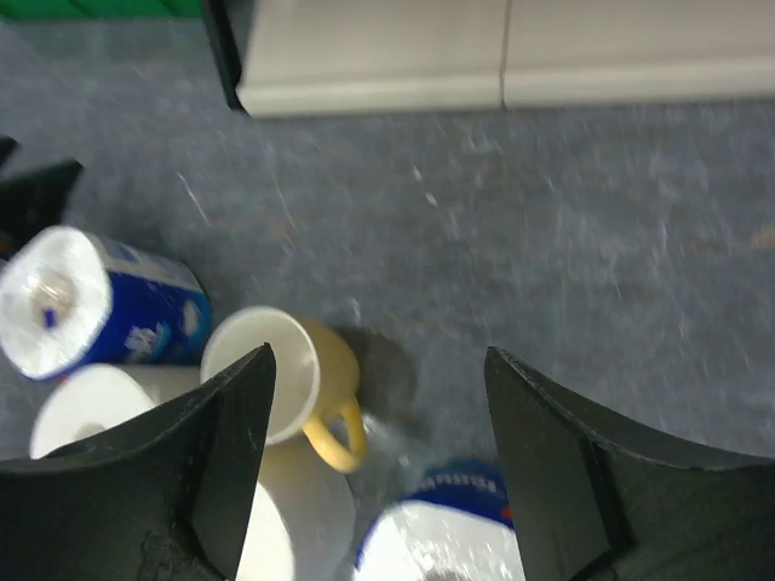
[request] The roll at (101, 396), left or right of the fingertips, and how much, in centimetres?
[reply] 19.1 centimetres to the left
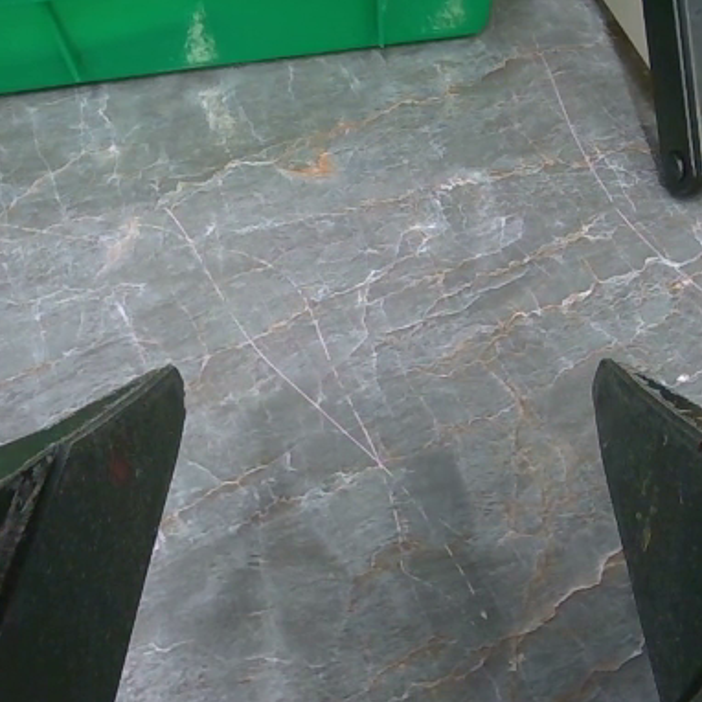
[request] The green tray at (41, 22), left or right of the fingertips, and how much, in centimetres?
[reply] 13.0 centimetres to the left
